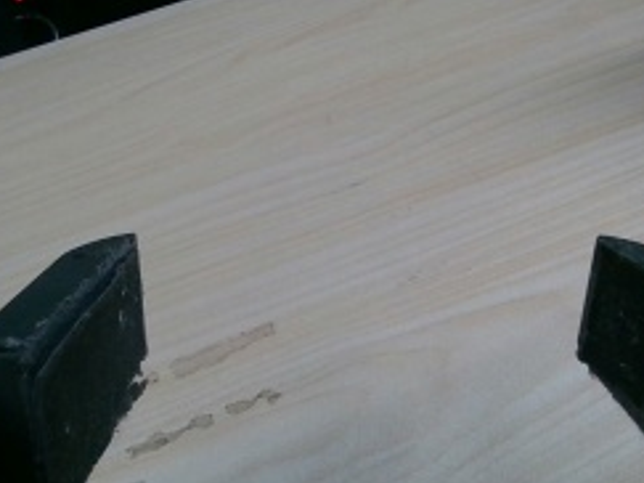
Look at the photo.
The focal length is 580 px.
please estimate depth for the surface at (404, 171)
261 mm or so.
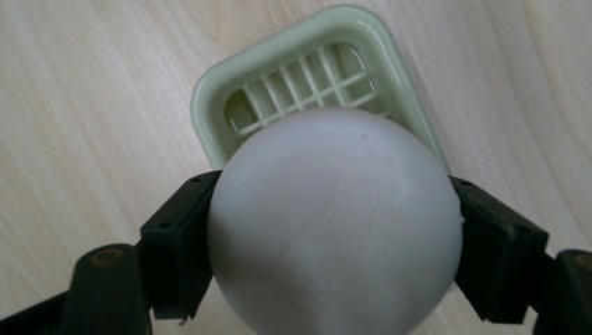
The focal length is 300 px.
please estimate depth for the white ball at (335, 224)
68 mm or so.
